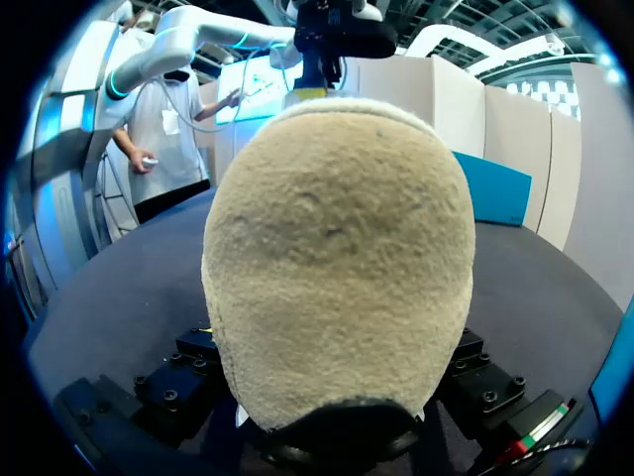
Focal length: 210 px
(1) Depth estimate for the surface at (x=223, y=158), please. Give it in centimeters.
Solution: 179.4 centimeters.
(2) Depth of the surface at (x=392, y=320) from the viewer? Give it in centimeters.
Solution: 4.5 centimeters.
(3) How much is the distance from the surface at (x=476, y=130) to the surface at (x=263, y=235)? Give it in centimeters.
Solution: 229.3 centimeters.
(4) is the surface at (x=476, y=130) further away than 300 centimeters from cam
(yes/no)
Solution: No.
